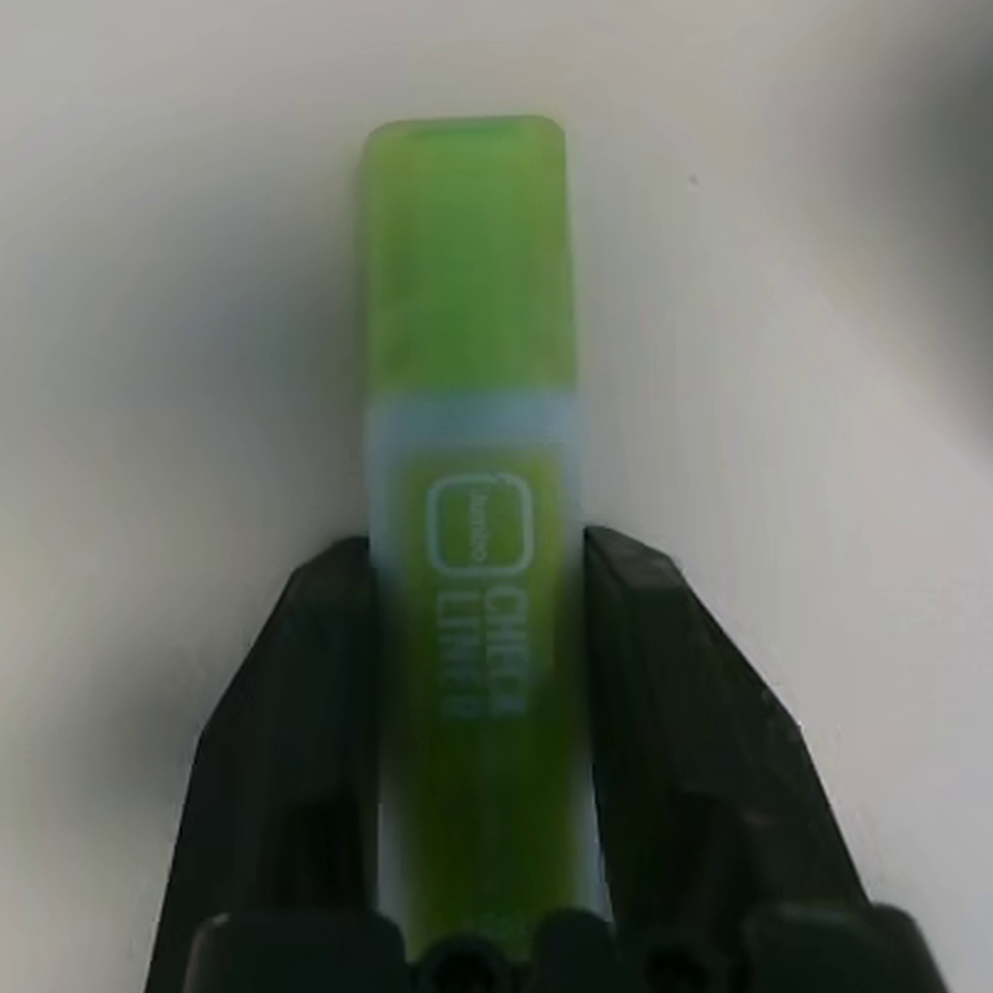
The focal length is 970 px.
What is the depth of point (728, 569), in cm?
11.4
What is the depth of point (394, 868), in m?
0.104
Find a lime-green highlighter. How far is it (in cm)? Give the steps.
Position in the image: (475, 517)
Endpoints: (372, 542), (581, 535)
Apparent size = sqrt((581 - 372)^2 + (542 - 535)^2) = 209 px
Actual size ≈ 2.3 cm
Distance = focal length * actual size / apparent size = 970 * 2.3 / 209 = 10.7 cm
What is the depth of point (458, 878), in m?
0.102
